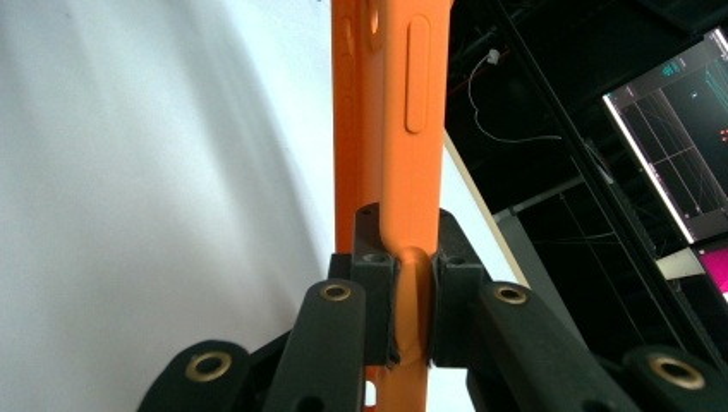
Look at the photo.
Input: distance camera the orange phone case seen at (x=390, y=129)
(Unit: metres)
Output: About 0.069 metres.
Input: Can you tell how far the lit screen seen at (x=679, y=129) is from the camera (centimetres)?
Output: About 114.8 centimetres.
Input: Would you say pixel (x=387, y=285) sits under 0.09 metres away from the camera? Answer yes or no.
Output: Yes.
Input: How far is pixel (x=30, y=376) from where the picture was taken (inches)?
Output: About 3.7 inches.
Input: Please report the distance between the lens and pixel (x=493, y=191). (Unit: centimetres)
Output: About 152.6 centimetres.
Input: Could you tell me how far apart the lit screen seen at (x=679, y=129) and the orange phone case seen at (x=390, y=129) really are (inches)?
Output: About 57.8 inches.
